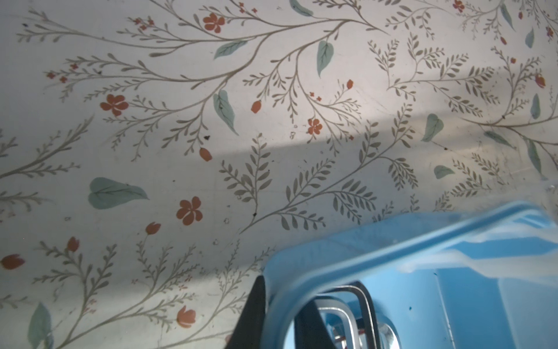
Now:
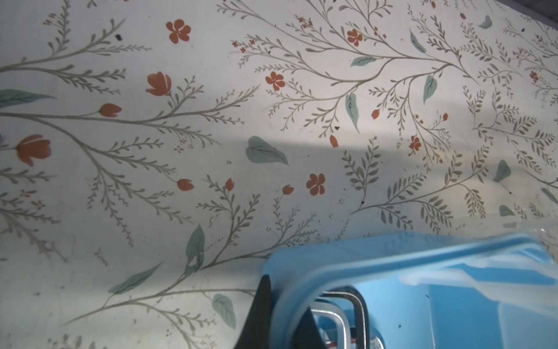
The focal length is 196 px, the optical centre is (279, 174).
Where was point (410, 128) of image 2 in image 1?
[305, 110]
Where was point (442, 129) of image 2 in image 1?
[348, 100]
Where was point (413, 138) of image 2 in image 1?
[311, 121]
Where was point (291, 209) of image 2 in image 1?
[160, 249]
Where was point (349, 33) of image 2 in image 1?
[205, 20]
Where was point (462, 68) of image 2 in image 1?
[364, 20]
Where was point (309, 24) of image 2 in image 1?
[149, 24]
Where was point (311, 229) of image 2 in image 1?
[192, 265]
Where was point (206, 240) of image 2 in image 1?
[52, 318]
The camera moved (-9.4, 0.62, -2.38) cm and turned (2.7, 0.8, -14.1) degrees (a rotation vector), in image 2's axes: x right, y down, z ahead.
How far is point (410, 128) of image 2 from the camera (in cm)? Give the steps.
Match in image 1: (305, 110)
Lens distortion: small
Corrected for the turn = (305, 110) rotated by (-2.7, -0.8, 14.1) degrees = (315, 128)
Disparity in x = 315 - 410 = -95 px
Pixels from centre = 315 - 279 = 36 px
Depth = (focal length * move right - pixels from centre * move ahead) / disparity = (196 * (-9.4) - 36 * (-2.38)) / (-95) = (-1842.4 - (-85.68)) / (-95) = -1756.72 / (-95) = 18.5 cm
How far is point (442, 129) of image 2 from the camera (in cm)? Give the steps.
Match in image 1: (348, 100)
Lens distortion: small
Corrected for the turn = (348, 100) rotated by (-2.7, -0.8, 14.1) degrees = (358, 129)
Disparity in x = 358 - 442 = -84 px
Pixels from centre = 358 - 279 = 79 px
Depth = (focal length * move right - pixels from centre * move ahead) / disparity = (196 * (-9.4) - 79 * (-2.38)) / (-84) = (-1842.4 - (-188.02)) / (-84) = -1654.38 / (-84) = 19.7 cm
